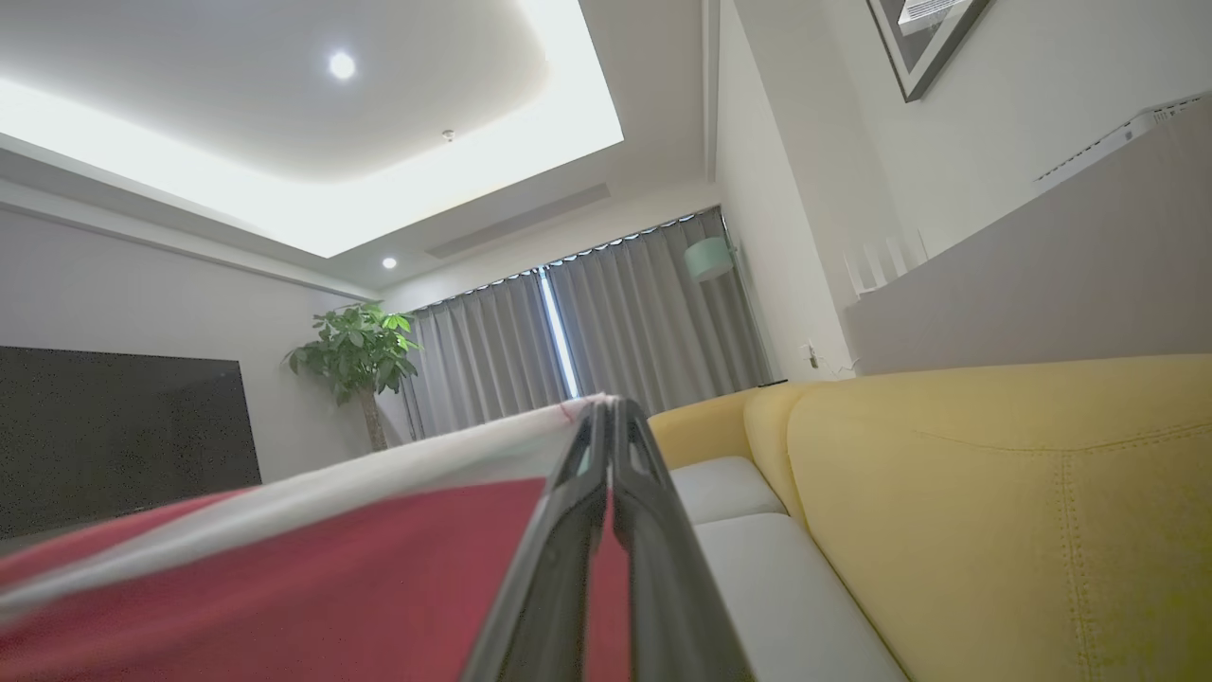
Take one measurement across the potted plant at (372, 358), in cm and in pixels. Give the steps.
True size ≈ 75.7 cm
Opposite edges: (334, 398), (408, 322)
Size in pixels = sqrt((408 - 334)^2 + (398 - 322)^2) = 106 px
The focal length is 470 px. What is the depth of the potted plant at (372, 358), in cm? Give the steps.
Depth = focal length * true size / size in pixels = 470 * 75.7 / 106 = 335.7 cm
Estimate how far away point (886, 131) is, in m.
1.451
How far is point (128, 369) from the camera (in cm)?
203.4
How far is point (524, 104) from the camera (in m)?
2.469
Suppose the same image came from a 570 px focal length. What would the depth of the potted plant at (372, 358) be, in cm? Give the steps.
Depth = focal length * true size / size in pixels = 570 * 75.7 / 106 = 407.1 cm
